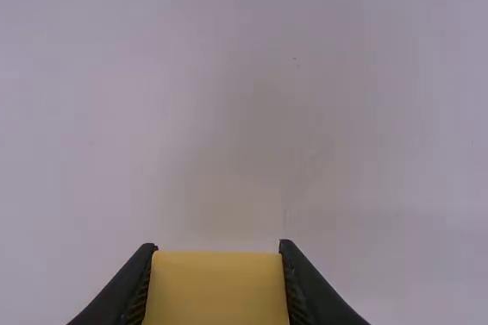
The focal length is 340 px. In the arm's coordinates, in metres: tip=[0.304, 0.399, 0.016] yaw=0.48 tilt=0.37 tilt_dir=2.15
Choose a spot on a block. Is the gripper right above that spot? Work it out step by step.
Block: pixel (217, 297)
Where the gripper would land: (215, 261)
Gap right in the image ~ 0.001 m
Gap up in the image ~ 0.000 m
Image right, in the arm's axes = (cos(yaw), sin(yaw)) = (cos(0.48), sin(0.48)) = (0.887, 0.462)
Image up, in the arm's axes = (-sin(yaw), cos(yaw)) = (-0.462, 0.887)
Move = gap right * image right + gap up * image up = 0.001 * (0.887, 0.462) + 0.000 * (-0.462, 0.887) = (0.001, 0.000) m
Target = tip + move = (0.304, 0.399) + (0.001, 0.000) = (0.305, 0.399) m
Distance to move = sqrt(0.001**2 + 0.000**2) = 0.001 m
Lined up (within 0.02 m)? 0.001 < 0.02, so yes
